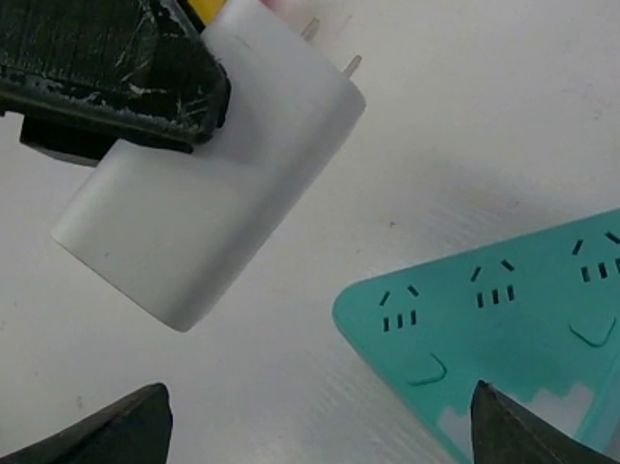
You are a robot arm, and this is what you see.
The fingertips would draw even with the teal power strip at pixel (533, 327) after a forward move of 71 millimeters.
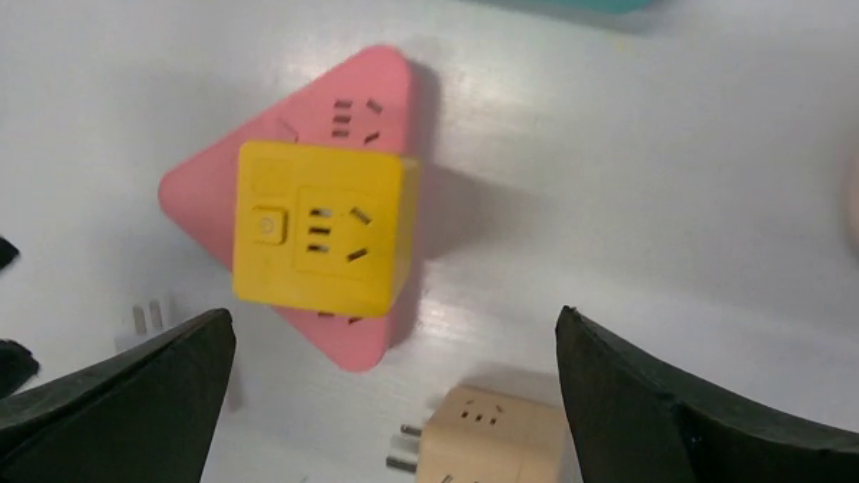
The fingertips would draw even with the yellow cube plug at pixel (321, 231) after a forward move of 53 millimeters.
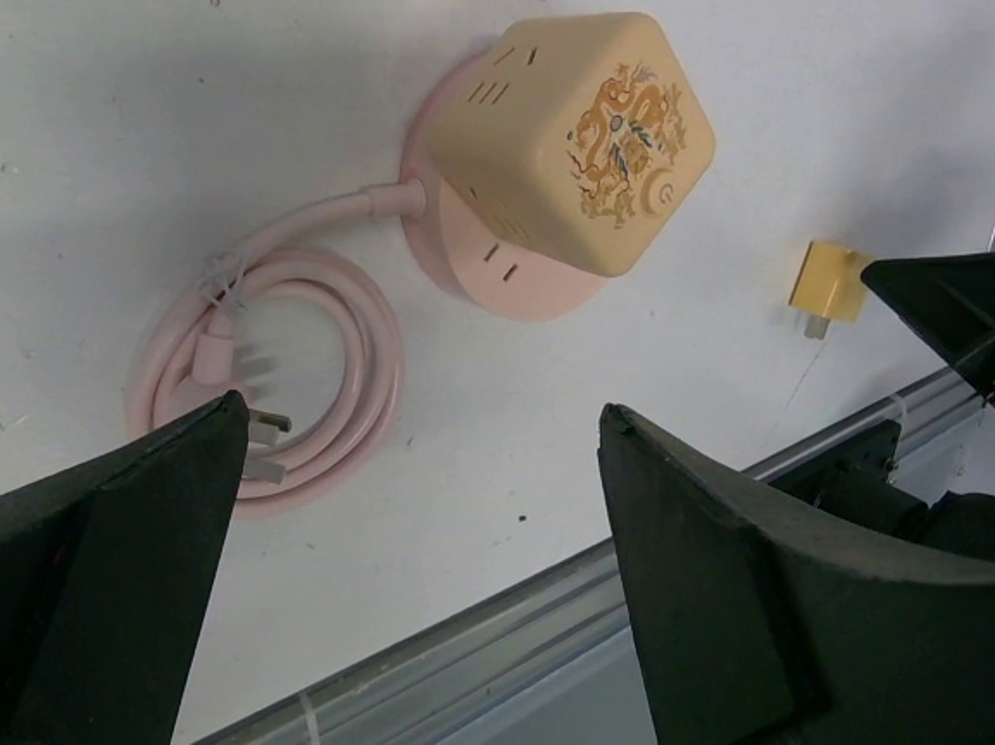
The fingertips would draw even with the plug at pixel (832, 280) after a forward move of 198 millimeters.
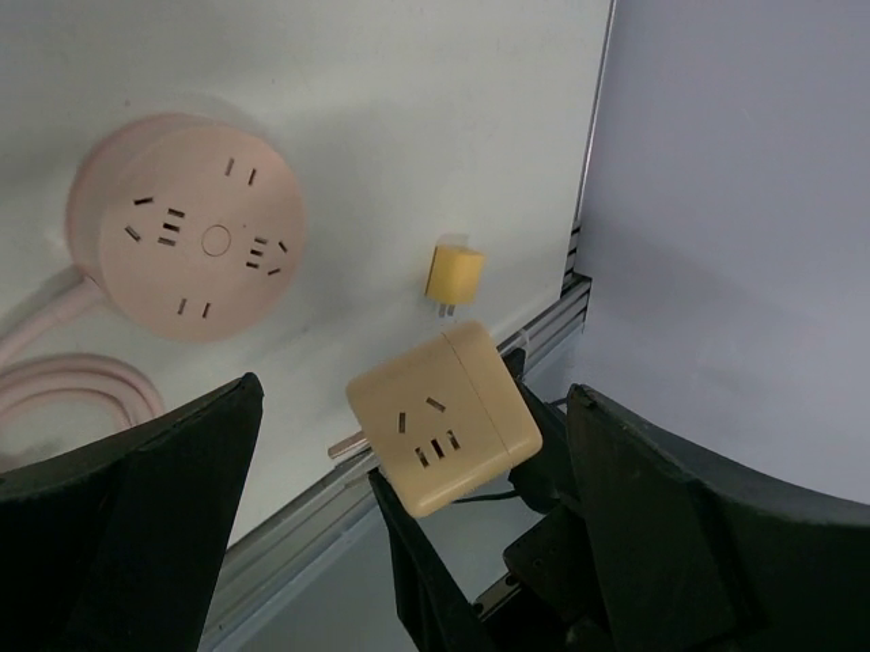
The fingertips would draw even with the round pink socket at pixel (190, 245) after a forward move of 93 millimeters.
